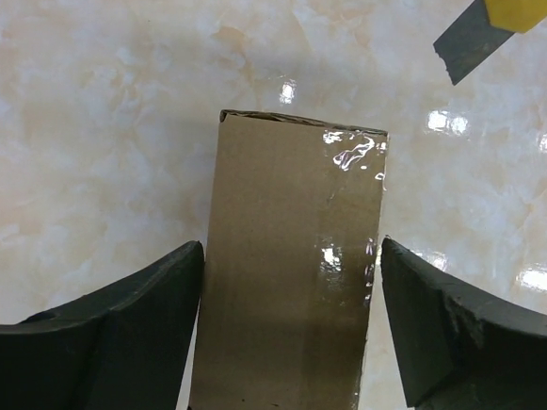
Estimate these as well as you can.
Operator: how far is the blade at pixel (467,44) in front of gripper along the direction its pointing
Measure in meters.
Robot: 0.018 meters
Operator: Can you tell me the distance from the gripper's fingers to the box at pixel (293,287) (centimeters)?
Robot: 2.3 centimeters
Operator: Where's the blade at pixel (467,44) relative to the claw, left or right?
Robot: Right
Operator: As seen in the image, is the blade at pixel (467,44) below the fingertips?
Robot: No
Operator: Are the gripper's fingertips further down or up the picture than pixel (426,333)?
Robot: Up
